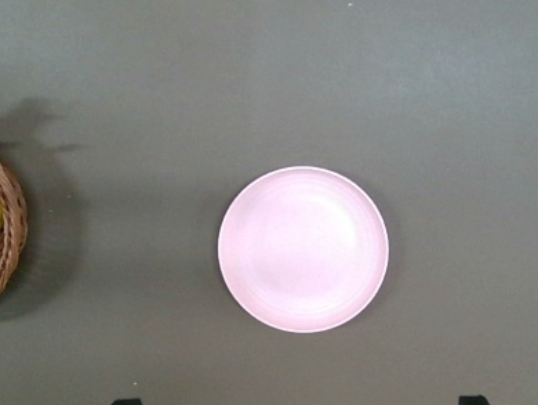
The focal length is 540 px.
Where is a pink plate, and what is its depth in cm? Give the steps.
Location: (304, 250)
Endpoints: (217, 249), (388, 249)
Apparent size = 388 - 217 = 171 px
True size ~ 19.9 cm
Depth = focal length * true size / apparent size = 540 * 19.9 / 171 = 62.8 cm
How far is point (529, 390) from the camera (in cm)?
67.1
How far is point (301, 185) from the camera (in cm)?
62.1
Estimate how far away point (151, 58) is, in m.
0.61
